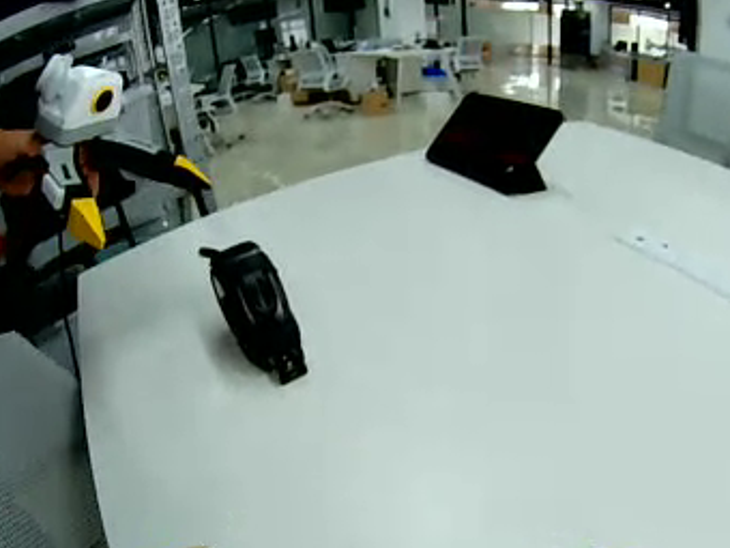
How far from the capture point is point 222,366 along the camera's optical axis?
1.176 feet

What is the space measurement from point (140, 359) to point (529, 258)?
394 mm

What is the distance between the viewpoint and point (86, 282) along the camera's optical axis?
0.54 metres

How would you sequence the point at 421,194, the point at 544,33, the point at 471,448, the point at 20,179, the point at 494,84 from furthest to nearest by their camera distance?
the point at 544,33 → the point at 494,84 → the point at 421,194 → the point at 20,179 → the point at 471,448

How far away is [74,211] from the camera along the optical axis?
0.31 meters

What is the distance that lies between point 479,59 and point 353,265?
5297mm

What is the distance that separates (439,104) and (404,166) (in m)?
3.92

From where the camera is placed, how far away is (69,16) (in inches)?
30.65

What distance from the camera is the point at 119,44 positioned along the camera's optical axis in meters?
1.78

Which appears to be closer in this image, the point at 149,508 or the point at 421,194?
the point at 149,508

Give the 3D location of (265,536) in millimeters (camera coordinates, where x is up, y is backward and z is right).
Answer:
(-148, -225, -60)

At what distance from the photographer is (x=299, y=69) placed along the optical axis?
470.4cm

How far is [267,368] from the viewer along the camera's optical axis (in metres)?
0.35

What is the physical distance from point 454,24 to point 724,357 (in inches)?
244.74

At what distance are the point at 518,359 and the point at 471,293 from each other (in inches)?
3.72

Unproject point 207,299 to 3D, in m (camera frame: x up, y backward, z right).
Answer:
(-0.024, -0.451, -0.163)

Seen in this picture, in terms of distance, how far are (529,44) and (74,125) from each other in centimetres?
632.6

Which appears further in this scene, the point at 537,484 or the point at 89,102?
the point at 89,102

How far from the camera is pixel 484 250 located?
0.47 meters

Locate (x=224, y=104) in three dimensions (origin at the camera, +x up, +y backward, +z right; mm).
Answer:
(2025, -4940, -1661)

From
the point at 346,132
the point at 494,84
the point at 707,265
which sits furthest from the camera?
the point at 494,84

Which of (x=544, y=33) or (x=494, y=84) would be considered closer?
(x=494, y=84)

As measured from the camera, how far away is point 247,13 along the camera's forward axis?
5.32 m
